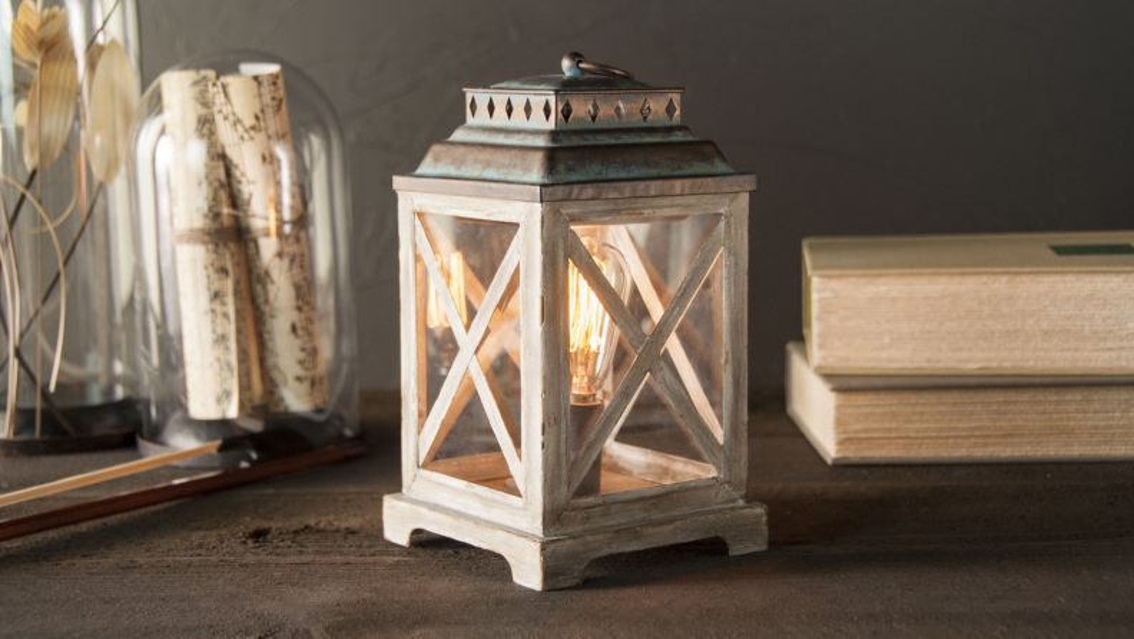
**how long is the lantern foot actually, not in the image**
16.9 centimeters

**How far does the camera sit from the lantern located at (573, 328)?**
81.2 centimeters

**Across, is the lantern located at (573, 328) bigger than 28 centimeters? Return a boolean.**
False

